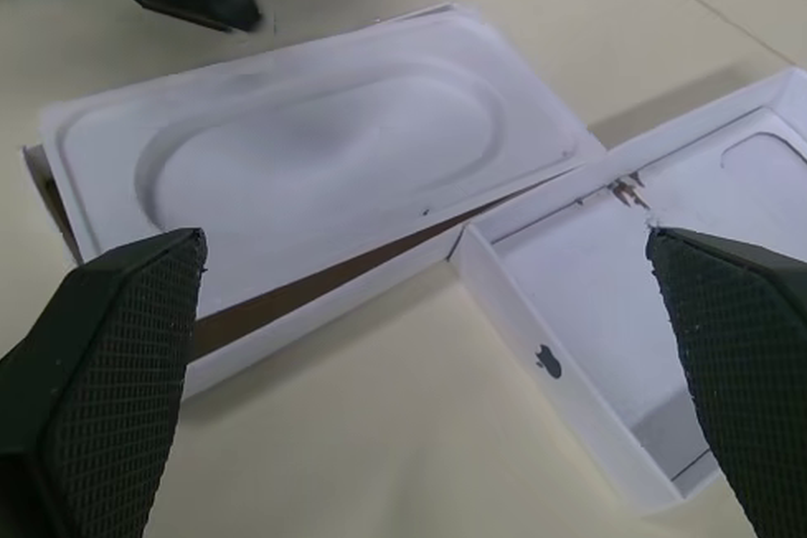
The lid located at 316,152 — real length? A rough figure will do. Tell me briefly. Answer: It's about 18 centimeters long.
